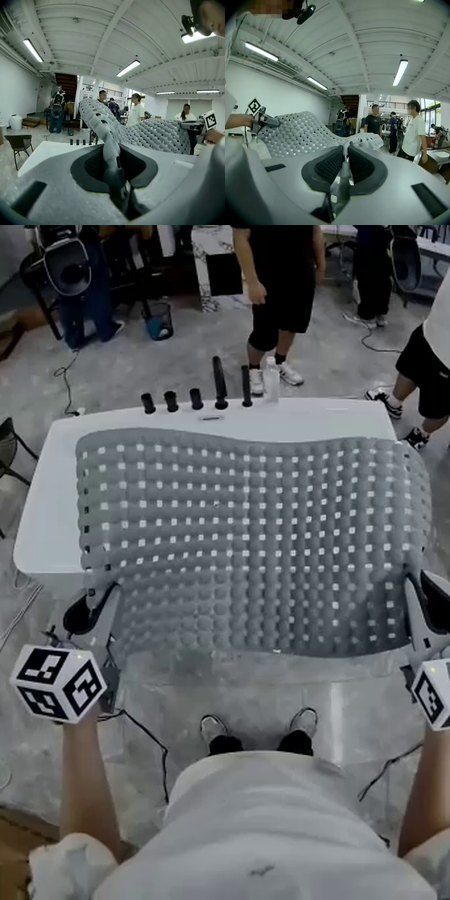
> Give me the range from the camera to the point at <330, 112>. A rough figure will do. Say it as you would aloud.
five hundred seventy-two centimetres
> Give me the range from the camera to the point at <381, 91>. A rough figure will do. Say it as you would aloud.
two hundred ninety-six centimetres
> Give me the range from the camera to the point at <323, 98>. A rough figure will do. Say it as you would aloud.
five hundred five centimetres
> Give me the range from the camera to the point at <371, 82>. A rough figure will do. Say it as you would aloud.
two hundred thirty-eight centimetres
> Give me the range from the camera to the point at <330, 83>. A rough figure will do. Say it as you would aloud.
three hundred thirteen centimetres
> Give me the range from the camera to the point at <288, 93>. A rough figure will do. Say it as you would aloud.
two hundred ninety centimetres
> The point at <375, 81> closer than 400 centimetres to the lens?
yes
